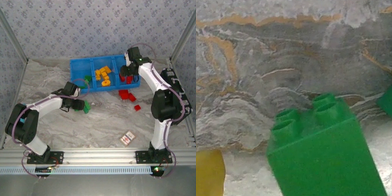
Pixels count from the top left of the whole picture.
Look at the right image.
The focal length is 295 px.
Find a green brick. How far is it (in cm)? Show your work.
Pixel: (330, 170)
Edge pixels: (281, 189), (369, 152)
Size in pixels = √((369 - 281)² + (189 - 152)²) = 95 px
True size ≈ 3.1 cm
Distance from the camera = focal length · true size / size in pixels = 295 · 3.1 / 95 = 9.6 cm
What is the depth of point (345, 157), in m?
0.094
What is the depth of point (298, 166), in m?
0.093
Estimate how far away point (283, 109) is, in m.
0.124
